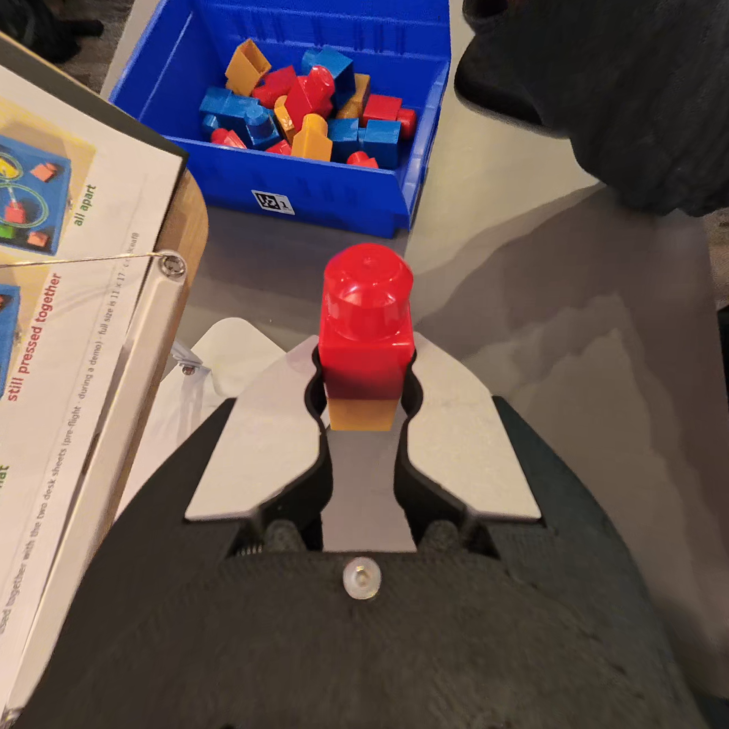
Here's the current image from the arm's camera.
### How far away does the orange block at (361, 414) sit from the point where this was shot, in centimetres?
Somewhere near 13.5 cm.

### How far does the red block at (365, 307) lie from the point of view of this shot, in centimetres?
It's about 8.7 cm away.

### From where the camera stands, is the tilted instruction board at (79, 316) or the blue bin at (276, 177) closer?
The tilted instruction board is closer.

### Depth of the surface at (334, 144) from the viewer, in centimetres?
34.1 cm from the camera.

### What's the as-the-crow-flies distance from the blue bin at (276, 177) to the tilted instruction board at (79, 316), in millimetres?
Straight line: 217 mm.

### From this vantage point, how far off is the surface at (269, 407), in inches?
I'd estimate 3.5 in.

